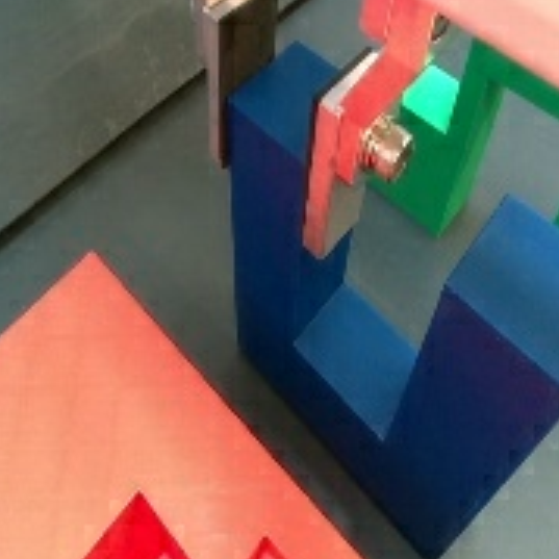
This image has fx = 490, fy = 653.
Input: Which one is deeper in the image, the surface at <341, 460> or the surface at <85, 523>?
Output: Probably the surface at <341, 460>.
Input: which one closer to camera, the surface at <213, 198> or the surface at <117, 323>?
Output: Pretty sure it's the surface at <117, 323>.
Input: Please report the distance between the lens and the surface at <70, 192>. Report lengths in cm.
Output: 25.8 cm or so.
